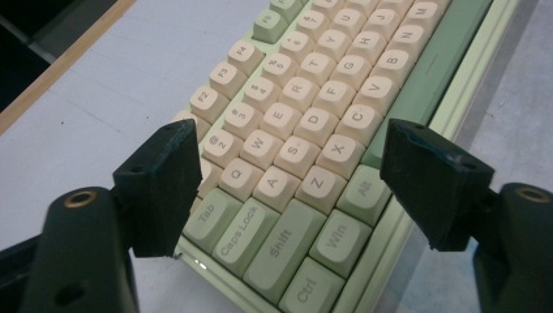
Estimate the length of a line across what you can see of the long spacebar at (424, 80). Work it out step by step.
Physical size ~ 1.8 cm
Endpoints: (410, 72), (443, 91)
Size in pixels = sqrt((443 - 410)**2 + (91 - 72)**2) = 38 px
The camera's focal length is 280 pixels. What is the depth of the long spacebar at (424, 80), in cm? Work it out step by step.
Distance = focal length * physical size / size in pixels = 280 * 1.8 / 38 = 13.3 cm
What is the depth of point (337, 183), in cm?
12.2
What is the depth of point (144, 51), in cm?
28.5
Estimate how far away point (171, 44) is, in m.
0.28
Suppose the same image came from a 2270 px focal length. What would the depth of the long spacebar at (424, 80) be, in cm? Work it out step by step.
Distance = focal length * physical size / size in pixels = 2270 * 1.8 / 38 = 107.5 cm
